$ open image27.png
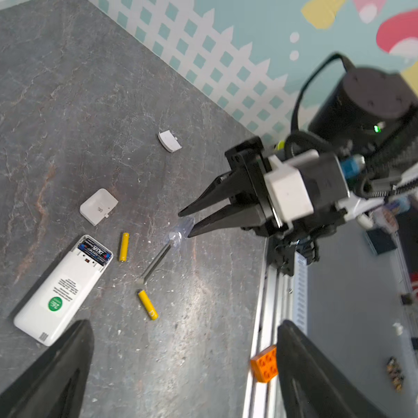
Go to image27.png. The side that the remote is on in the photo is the left.
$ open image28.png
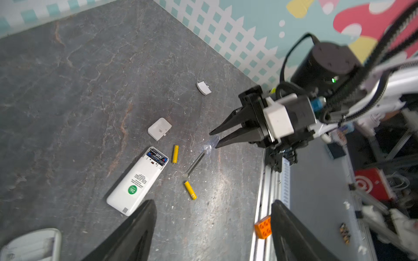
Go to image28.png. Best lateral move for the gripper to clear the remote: right.
